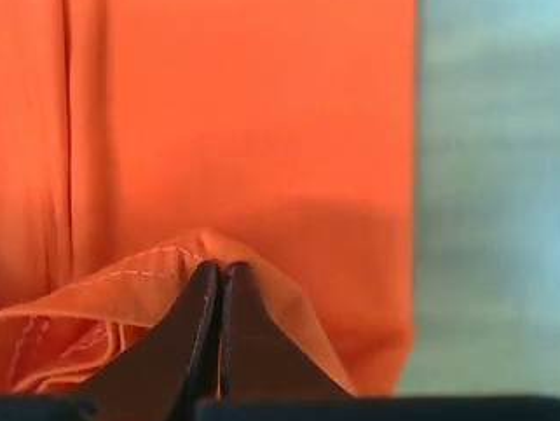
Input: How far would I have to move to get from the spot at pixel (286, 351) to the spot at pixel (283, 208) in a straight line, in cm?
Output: I get 10.9 cm.
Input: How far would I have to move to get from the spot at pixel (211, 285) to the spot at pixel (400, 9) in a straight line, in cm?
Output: I get 9.9 cm.
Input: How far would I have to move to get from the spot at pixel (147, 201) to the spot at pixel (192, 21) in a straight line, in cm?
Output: I get 5.6 cm.
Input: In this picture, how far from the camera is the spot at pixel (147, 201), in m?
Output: 0.211 m.
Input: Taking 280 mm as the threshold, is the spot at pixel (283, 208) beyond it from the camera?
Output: No.
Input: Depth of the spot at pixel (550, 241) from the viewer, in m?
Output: It's about 0.195 m away.
